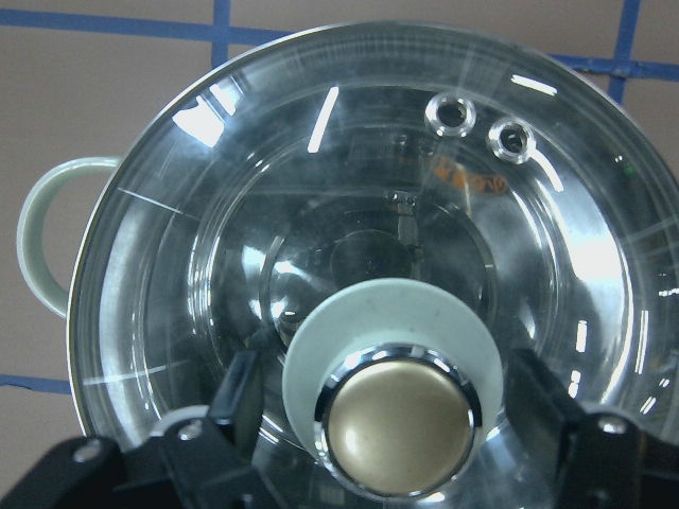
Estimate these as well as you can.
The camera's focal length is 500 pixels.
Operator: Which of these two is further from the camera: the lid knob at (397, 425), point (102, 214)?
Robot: Point (102, 214).
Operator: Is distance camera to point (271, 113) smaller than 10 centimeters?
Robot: No.
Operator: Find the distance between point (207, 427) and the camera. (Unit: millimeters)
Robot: 106 millimeters.
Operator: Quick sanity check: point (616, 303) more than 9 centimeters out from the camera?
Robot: Yes.
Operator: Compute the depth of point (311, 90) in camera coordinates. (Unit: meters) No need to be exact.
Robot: 0.18 meters.
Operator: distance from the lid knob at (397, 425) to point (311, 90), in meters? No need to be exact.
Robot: 0.12 meters.
